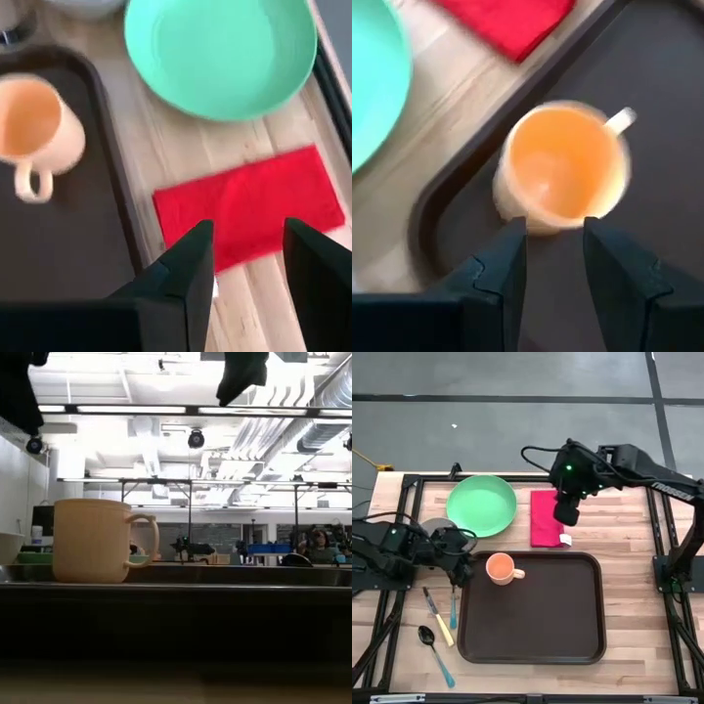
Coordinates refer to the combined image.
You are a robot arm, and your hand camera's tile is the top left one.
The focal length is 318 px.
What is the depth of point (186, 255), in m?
0.076
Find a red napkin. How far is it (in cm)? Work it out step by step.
Position in the image: (251, 204)
Edge pixels: (163, 241), (335, 190)
Span in pixels = √((335 - 163)² + (241 - 190)²) = 179 px
Physical span ≈ 22.7 cm
Depth = focal length · physical span / span in pixels = 318 · 22.7 / 179 = 40.3 cm
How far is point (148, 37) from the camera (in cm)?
42.4
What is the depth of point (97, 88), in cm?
39.2
